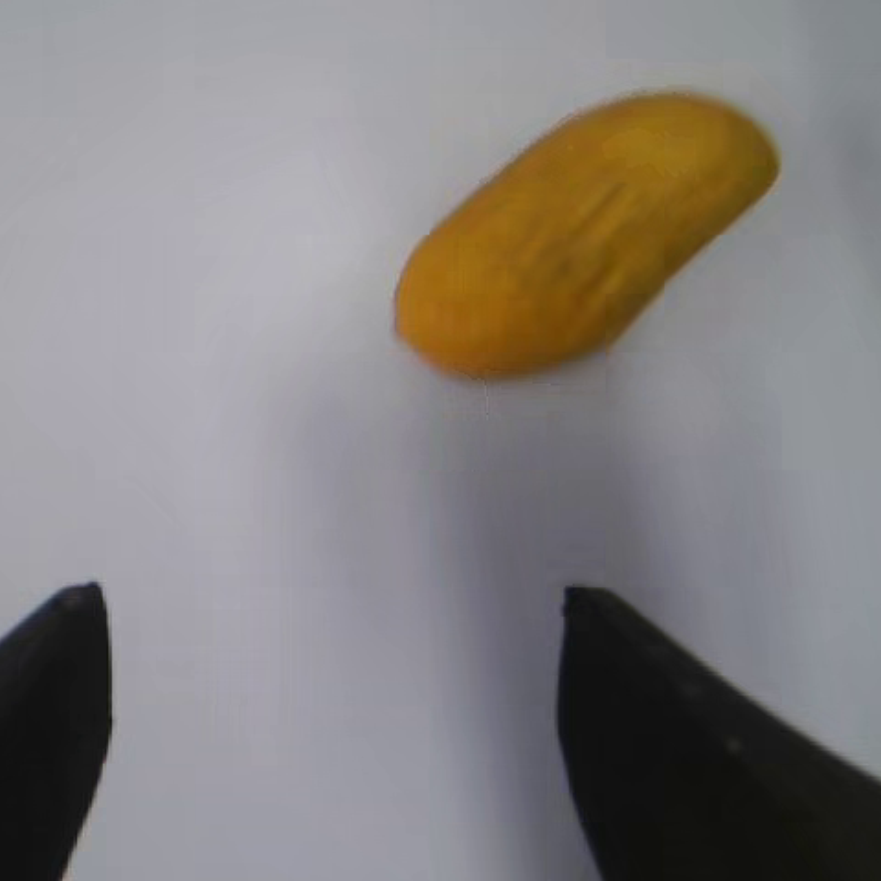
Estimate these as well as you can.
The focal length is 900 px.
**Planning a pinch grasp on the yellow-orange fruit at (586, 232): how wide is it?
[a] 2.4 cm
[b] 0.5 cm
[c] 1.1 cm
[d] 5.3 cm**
d

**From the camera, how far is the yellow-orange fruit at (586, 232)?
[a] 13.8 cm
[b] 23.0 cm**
b

